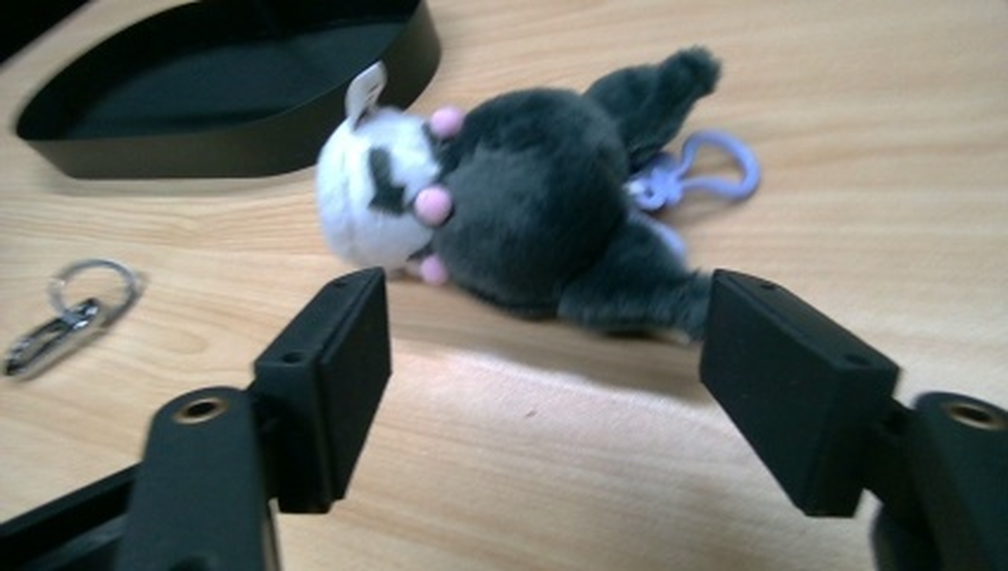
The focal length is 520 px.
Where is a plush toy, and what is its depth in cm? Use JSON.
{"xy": [488, 198], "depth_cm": 13.8}
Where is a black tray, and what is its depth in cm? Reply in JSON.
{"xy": [200, 98], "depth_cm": 33.6}
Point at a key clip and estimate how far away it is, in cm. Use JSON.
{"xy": [60, 336], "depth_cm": 21.5}
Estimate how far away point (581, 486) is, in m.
0.129
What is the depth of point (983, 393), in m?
0.117
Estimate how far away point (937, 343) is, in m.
0.126
